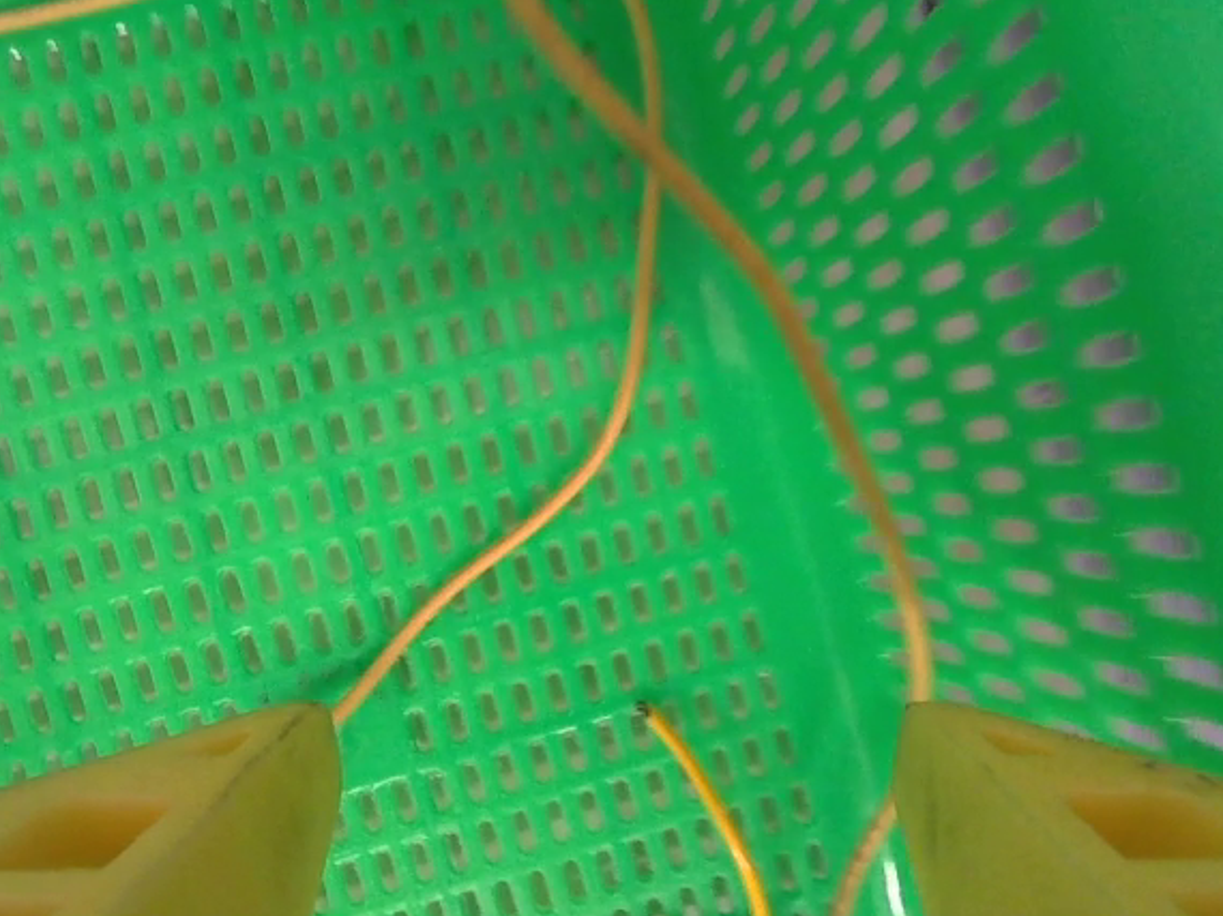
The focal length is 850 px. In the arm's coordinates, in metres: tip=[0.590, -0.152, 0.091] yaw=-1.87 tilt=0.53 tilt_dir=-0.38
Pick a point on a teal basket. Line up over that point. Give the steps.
Teal basket: pixel (282, 228)
Going straight down, the gripper lands at: (597, 638)
Error right in the picture ≈ -0.060 m
Error up in the picture ≈ 0.078 m
Picture right, in the arm's axes = (cos(yaw), sin(yaw)) = (cos(-1.87), sin(-1.87)) = (-0.295, -0.956)
Picture up, in the arm's axes = (-sin(yaw), cos(yaw)) = (0.956, -0.295)
Move = error right × picture right + error up × picture up = -0.060 × (-0.295, -0.956) + 0.078 × (0.956, -0.295) = (0.092, 0.034) m
Goal = tip + move = (0.590, -0.152) + (0.092, 0.034) = (0.682, -0.118) m
Distance to move = √(0.092² + 0.034²) = 0.098 m
Lined up already (within 0.02 m)? 0.098 ≥ 0.02, so no
